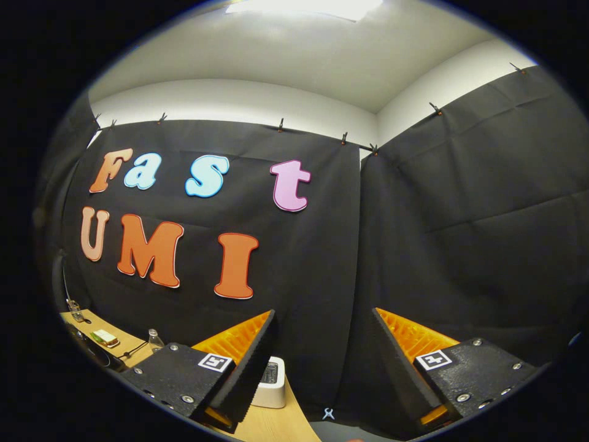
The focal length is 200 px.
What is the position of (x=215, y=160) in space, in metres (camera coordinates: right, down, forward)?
(-0.358, -0.299, 0.782)

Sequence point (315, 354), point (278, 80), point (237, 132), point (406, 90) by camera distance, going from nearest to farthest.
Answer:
point (315, 354)
point (237, 132)
point (406, 90)
point (278, 80)

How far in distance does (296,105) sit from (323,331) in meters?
2.110

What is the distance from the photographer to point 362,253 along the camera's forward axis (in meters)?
0.804

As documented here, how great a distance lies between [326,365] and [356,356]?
0.522ft

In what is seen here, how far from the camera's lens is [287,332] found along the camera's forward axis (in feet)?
2.305

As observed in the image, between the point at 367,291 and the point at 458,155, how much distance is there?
2.240 ft

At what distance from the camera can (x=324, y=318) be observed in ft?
2.364

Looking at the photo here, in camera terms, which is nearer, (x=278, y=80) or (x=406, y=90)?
(x=406, y=90)

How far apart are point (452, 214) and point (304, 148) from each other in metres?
0.702

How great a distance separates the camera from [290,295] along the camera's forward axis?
0.746 m

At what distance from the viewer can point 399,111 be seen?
1.345 meters

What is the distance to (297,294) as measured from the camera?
74.9 centimetres

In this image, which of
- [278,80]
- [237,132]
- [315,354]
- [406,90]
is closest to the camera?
[315,354]

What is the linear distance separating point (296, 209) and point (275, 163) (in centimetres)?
25.1

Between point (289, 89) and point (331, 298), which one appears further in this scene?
point (289, 89)

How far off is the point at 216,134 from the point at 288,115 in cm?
113.2

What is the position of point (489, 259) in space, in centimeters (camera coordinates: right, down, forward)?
(48.8, 11.0, 30.2)

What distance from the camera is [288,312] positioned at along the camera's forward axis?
73.0 centimetres

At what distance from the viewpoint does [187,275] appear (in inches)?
26.41

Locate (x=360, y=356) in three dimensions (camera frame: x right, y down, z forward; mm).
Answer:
(246, 638, 590)

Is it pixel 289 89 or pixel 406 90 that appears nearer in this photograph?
pixel 406 90

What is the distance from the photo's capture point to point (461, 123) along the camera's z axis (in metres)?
0.409
